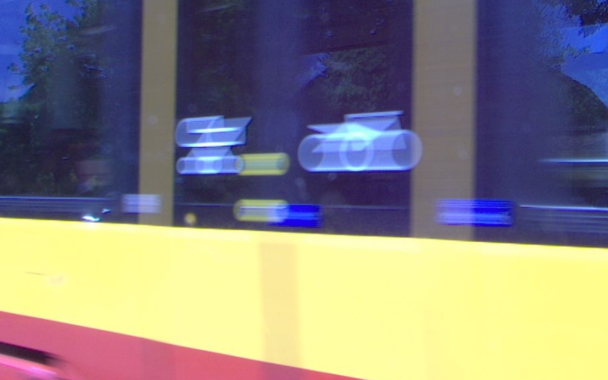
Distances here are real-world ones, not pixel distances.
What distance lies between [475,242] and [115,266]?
191cm

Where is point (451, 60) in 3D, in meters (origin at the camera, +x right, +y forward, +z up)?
(0.50, 2.29, 0.42)

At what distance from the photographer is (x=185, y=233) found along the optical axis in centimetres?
308

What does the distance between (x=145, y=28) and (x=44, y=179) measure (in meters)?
0.91

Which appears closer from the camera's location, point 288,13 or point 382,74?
point 382,74

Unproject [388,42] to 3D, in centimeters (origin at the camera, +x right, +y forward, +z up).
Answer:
(29, 230, 48)

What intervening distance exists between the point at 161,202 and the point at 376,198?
117cm

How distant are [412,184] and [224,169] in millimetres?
899

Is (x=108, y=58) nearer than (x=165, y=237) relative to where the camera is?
No

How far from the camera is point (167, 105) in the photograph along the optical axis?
3100 millimetres

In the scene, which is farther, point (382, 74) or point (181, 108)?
point (181, 108)

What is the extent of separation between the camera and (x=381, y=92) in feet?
7.99

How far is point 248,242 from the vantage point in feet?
9.29

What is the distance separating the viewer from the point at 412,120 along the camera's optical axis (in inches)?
91.9

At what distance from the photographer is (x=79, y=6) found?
11.5 feet

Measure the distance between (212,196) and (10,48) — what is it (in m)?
6.20

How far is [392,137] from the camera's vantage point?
239 cm

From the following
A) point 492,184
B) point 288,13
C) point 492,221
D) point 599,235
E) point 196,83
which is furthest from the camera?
point 288,13

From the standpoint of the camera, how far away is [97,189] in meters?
3.44

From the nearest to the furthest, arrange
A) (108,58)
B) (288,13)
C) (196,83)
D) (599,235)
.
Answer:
1. (599,235)
2. (196,83)
3. (108,58)
4. (288,13)

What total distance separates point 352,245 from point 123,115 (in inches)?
64.6

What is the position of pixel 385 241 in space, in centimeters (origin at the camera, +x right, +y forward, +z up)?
(28, 236, -17)

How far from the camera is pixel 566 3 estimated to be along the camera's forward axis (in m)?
4.35
